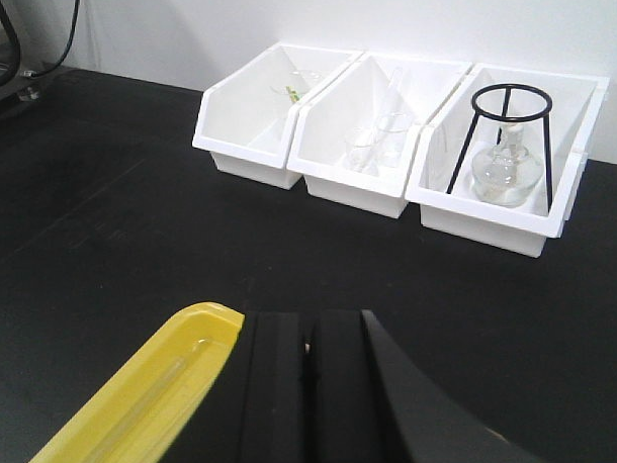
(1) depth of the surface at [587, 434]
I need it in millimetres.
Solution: 397 millimeters.
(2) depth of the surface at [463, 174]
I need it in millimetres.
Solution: 594 millimeters.
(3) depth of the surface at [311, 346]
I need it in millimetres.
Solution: 103 millimeters.
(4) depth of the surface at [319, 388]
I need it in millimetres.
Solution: 91 millimeters.
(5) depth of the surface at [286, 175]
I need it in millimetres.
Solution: 662 millimeters.
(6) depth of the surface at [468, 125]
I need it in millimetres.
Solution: 609 millimeters.
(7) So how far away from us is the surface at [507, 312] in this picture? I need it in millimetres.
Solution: 490 millimeters.
